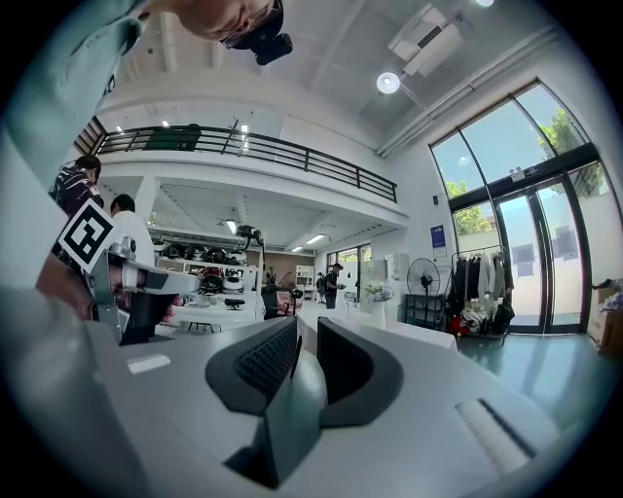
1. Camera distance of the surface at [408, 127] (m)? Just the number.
2.66
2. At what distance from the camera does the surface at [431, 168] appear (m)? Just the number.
2.68
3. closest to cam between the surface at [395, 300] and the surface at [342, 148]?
surface at [395, 300]
